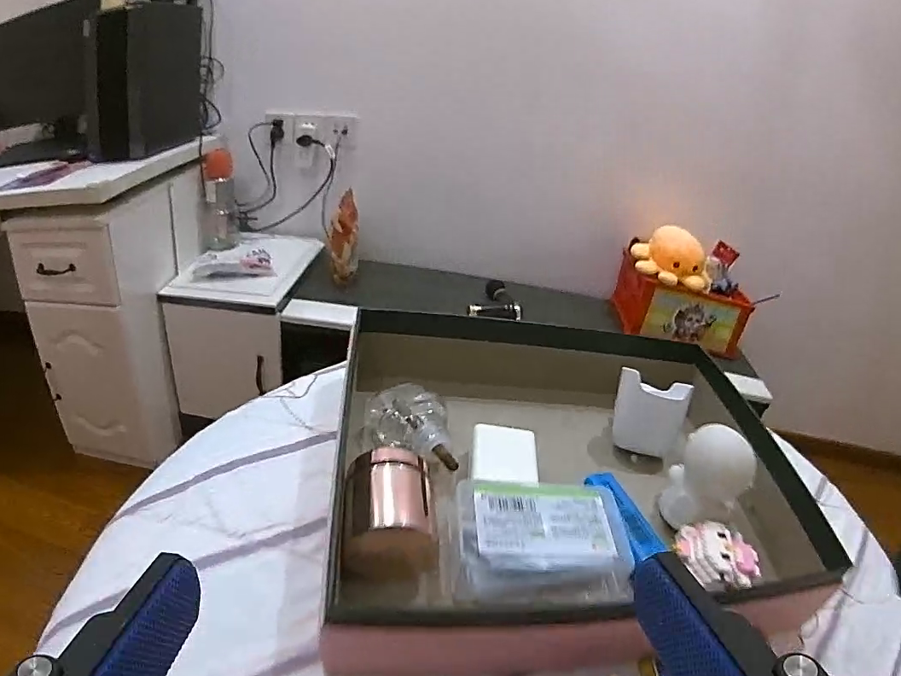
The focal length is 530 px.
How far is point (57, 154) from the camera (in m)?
0.988
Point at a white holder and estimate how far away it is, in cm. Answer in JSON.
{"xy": [652, 411], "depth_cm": 32.6}
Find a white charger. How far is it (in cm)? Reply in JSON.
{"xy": [504, 451], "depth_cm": 30.5}
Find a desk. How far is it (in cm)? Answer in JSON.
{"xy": [84, 202], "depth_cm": 80.1}
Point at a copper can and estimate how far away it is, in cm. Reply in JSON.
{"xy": [387, 518], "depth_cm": 23.1}
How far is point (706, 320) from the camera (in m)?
1.145
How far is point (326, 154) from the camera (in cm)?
122.6
